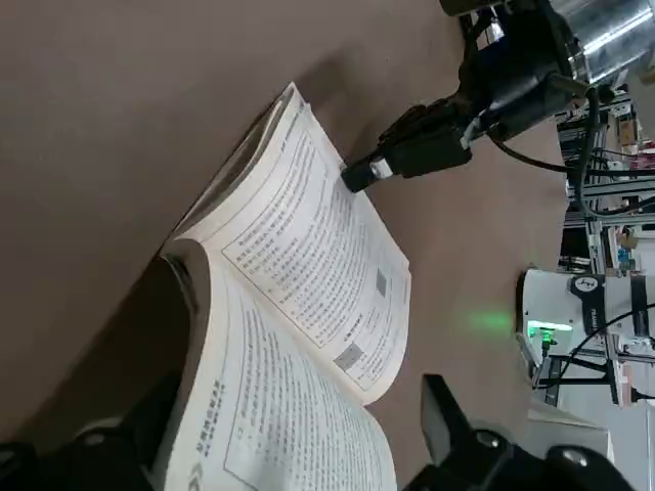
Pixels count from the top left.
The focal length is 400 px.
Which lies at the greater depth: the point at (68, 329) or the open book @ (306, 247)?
the open book @ (306, 247)
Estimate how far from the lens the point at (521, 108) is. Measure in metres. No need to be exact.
0.30 metres
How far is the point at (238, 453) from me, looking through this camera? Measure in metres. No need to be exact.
0.13 metres
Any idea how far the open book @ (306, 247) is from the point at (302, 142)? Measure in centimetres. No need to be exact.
8 centimetres
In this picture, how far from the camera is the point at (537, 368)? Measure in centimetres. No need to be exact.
89 centimetres
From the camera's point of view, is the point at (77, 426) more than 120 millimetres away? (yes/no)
yes
